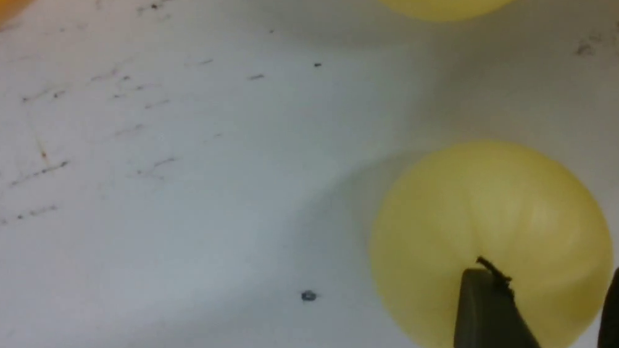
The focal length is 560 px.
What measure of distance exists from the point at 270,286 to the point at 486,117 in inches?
2.87

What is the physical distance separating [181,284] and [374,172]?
0.201ft

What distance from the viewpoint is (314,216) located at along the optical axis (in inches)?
5.83

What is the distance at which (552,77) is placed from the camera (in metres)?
0.137

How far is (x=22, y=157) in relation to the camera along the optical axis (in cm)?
15.0

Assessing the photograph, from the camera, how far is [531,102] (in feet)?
0.455

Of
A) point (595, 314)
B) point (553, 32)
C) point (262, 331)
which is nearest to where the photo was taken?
point (595, 314)

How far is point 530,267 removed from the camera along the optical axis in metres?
0.114

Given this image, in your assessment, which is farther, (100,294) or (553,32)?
(100,294)

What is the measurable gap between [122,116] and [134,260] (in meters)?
0.039

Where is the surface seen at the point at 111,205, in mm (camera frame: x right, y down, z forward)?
(-53, 8, 151)

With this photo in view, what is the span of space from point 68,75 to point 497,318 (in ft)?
0.384

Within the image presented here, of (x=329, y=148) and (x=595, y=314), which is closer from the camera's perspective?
(x=595, y=314)

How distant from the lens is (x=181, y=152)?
0.147 m

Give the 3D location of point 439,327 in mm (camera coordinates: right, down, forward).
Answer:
(29, 34, 122)

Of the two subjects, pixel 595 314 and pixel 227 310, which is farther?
pixel 227 310

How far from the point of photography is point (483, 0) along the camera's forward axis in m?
0.111

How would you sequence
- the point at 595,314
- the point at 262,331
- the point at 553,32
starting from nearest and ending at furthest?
the point at 595,314
the point at 553,32
the point at 262,331

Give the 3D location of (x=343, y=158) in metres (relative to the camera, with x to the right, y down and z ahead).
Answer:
(0.009, -0.004, 0.145)

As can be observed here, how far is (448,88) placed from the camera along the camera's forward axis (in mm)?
139

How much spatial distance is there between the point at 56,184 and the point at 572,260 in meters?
0.128

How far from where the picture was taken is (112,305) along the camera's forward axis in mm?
157

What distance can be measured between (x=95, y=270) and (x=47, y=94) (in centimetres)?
4.8
